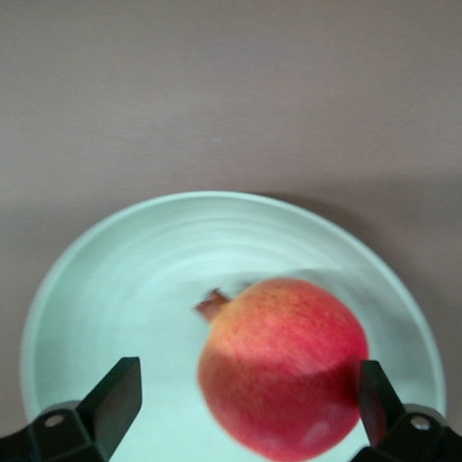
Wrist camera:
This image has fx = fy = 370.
[request] hmm, the yellowish blush located at column 229, row 325... left of my hand or right?
[reply] Left.
[request] image from the wrist: is it up or down to get on the yellowish blush located at column 229, row 325
[reply] Up.
[request] Looking at this photo, what's the depth of the yellowish blush located at column 229, row 325? Roughly is fine.
[reply] 163 millimeters.
